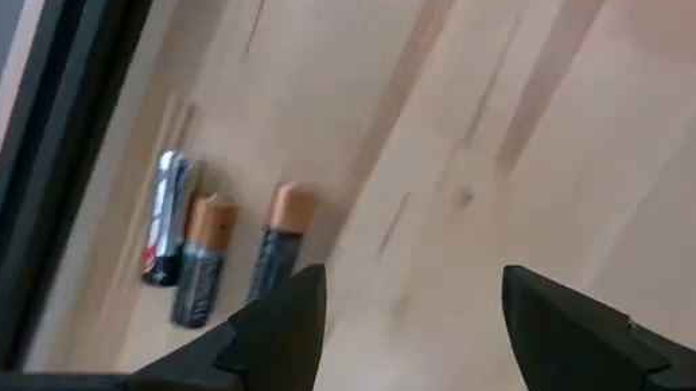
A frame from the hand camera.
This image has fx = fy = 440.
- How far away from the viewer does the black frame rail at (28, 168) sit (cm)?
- Approximately 16.0cm.
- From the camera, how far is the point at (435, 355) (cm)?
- Approximately 15.4cm.
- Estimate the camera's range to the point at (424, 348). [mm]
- Approximately 155mm.
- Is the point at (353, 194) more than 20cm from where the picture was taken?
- No.
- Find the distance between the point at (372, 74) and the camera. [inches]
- Approximately 5.7in.
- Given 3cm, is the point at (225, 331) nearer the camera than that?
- No.
